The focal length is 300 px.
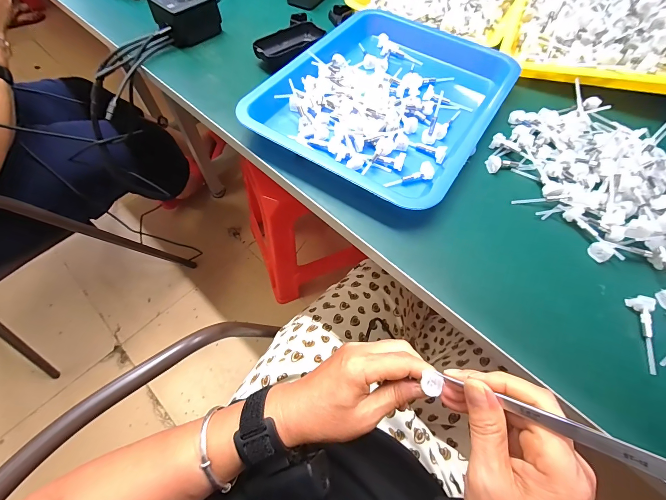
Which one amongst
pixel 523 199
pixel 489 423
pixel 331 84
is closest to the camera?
pixel 489 423

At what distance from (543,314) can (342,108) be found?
0.317 metres

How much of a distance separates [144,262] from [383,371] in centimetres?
118.3

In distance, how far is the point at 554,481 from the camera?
0.166 m

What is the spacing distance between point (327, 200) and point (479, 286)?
0.584ft

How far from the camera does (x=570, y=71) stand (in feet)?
1.386

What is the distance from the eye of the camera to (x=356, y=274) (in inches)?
22.80

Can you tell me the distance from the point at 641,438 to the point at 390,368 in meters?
0.196

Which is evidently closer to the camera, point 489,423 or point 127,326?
point 489,423

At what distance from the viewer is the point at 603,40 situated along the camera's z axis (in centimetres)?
42.1

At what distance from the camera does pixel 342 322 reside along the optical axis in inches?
19.32

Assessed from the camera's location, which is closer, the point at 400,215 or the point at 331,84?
the point at 400,215

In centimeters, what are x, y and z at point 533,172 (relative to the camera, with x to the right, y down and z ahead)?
(23.6, -9.1, 35.7)

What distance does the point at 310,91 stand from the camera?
15.28 inches

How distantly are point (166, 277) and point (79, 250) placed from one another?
14.79 inches

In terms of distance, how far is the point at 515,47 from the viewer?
1.560 feet

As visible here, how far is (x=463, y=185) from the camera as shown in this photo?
13.82 inches

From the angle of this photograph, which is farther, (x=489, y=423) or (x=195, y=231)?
(x=195, y=231)

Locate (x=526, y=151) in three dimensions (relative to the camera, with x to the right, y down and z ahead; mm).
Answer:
(231, -118, 361)

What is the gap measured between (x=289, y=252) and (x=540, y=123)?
0.608 meters

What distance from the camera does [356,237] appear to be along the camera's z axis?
1.022 feet

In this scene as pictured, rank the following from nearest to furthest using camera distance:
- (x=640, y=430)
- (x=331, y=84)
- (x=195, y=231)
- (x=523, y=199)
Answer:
(x=640, y=430), (x=523, y=199), (x=331, y=84), (x=195, y=231)

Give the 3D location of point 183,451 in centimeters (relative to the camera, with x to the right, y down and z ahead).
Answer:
(-12.3, 16.5, 24.9)
